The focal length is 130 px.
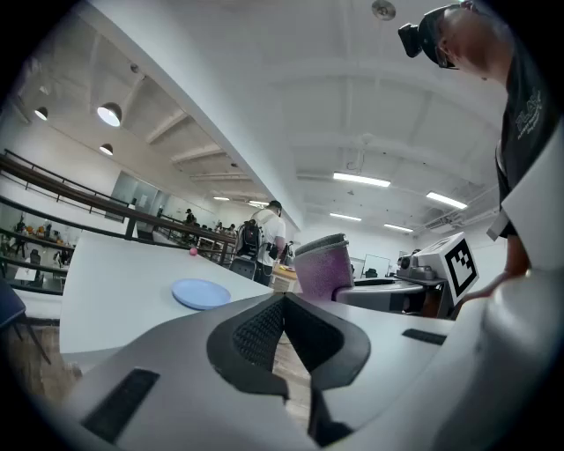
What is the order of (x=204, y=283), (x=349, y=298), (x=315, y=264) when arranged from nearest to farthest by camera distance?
(x=349, y=298), (x=315, y=264), (x=204, y=283)

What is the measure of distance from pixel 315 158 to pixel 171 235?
6013 mm

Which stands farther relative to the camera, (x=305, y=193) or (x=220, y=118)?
(x=305, y=193)

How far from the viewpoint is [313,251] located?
0.158 meters

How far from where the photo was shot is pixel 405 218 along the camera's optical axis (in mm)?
4448

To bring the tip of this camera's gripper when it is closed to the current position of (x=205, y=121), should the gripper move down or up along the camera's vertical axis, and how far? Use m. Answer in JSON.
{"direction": "up", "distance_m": 1.310}

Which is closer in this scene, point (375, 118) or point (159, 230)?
point (375, 118)

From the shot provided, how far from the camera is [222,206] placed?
6.232 m

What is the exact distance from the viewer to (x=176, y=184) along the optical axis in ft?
17.183

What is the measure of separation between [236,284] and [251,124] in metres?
2.322

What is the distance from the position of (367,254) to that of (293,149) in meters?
5.229

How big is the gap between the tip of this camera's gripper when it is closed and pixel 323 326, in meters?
0.051

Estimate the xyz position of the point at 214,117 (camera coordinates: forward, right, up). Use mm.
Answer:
(1235, -808, 1311)

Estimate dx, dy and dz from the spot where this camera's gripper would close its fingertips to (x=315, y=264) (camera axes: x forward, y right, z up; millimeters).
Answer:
(47, 32, 7)

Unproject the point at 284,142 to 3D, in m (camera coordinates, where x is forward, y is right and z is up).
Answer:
(2.976, 0.055, 2.089)

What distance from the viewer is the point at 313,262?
158mm

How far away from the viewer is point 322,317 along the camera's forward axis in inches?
2.56

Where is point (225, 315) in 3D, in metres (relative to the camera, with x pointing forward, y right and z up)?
(0.066, -0.033, -0.052)

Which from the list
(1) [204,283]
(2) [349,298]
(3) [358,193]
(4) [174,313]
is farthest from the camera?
(3) [358,193]

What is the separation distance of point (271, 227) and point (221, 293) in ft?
3.095

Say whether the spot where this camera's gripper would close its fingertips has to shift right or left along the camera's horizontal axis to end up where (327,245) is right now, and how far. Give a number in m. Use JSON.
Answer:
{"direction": "right", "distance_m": 0.045}

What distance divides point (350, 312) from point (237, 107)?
236.4 centimetres

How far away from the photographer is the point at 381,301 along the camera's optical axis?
0.109 m

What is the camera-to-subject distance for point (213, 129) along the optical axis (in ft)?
4.379

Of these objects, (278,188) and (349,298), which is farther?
(278,188)

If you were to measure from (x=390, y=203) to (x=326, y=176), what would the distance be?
2.703 meters

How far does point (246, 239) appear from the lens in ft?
4.544
